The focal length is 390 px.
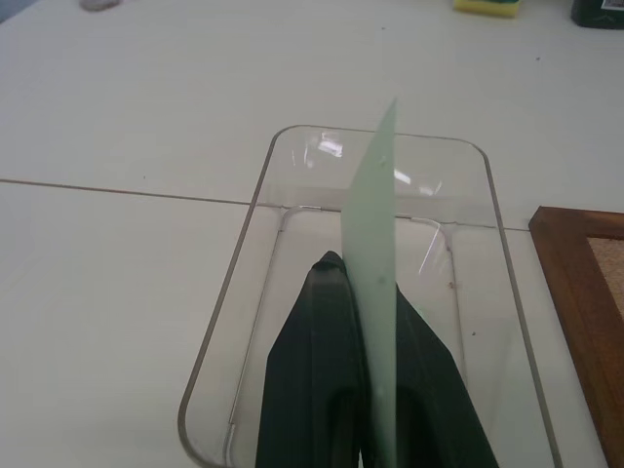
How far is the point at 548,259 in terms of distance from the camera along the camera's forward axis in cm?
20.9

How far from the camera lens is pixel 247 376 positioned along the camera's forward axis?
183 mm

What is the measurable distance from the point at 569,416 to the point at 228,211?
21.2 centimetres

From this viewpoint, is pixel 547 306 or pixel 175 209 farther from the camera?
pixel 175 209

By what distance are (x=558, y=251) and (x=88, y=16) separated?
57.8 cm

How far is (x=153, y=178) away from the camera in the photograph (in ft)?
0.89

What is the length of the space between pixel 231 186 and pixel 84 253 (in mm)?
101

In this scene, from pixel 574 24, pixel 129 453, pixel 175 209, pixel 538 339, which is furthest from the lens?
pixel 574 24

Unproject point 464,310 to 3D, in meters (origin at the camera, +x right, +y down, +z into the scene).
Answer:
(0.080, 0.039, 0.203)

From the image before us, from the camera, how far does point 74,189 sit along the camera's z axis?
0.877ft

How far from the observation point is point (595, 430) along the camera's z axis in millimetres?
160

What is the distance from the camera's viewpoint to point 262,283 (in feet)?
0.72

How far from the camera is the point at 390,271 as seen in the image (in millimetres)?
64

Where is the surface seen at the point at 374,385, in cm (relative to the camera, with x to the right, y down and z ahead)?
(1.0, 2.5, 6.3)

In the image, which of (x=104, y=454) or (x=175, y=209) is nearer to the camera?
(x=104, y=454)

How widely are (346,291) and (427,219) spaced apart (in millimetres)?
181

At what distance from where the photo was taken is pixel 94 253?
23.2 centimetres

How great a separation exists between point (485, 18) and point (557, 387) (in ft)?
1.48

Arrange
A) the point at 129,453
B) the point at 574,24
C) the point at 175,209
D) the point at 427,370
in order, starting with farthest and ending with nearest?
1. the point at 574,24
2. the point at 175,209
3. the point at 129,453
4. the point at 427,370

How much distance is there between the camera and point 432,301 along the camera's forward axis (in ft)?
0.69

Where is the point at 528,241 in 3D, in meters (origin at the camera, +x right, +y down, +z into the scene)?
(0.128, 0.002, 0.226)

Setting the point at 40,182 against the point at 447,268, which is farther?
the point at 40,182

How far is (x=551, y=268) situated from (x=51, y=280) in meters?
0.28
